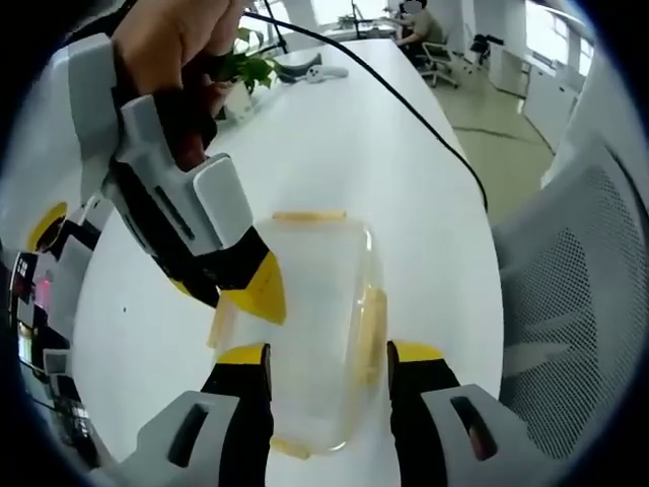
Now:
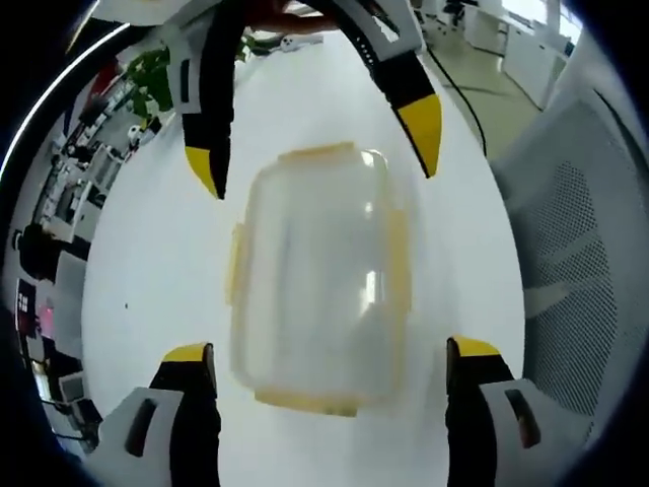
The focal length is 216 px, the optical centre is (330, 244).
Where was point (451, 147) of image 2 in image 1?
[454, 209]
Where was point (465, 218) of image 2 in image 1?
[455, 288]
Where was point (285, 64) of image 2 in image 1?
[307, 98]
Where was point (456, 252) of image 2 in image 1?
[439, 322]
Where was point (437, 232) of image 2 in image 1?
[423, 301]
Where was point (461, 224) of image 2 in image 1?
[450, 294]
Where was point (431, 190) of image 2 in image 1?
[425, 256]
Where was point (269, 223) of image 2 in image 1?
hidden
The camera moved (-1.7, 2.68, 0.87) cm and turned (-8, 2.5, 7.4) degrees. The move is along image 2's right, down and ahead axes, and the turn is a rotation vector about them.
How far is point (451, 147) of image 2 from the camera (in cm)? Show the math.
In image 1: (454, 209)
Lens distortion: too large to triangulate
Depth: about 21.2 cm
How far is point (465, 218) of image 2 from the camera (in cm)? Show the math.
In image 1: (455, 288)
Lens distortion: too large to triangulate
Depth: about 18.2 cm
